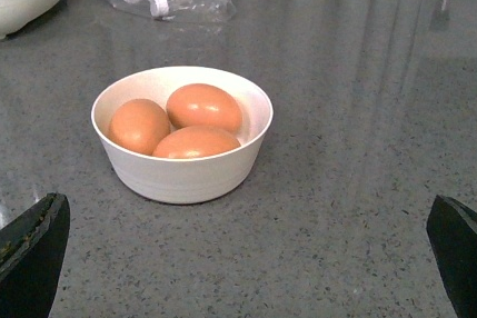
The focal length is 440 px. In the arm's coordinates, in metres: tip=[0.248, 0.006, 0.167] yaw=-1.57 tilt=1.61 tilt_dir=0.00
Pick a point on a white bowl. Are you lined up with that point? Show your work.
White bowl: pixel (182, 170)
Spot straight below the gripper: below the picture
Error right in the picture ≈ -0.023 m
Error up in the picture ≈ 0.129 m
Picture right, in the arm's axes = (cos(yaw), sin(yaw)) = (cos(-1.57), sin(-1.57)) = (0.001, -1.000)
Picture up, in the arm's axes = (-sin(yaw), cos(yaw)) = (1.000, 0.001)
Move = error right × picture right + error up × picture up = -0.023 × (0.001, -1.000) + 0.129 × (1.000, 0.001) = (0.129, 0.023) m
New position = tip + move = (0.248, 0.006) + (0.129, 0.023) = (0.377, 0.029) m
Length of the move = √(0.129² + 0.023²) = 0.131 m
Lined up (within 0.02 m)? 0.131 ≥ 0.02, so no
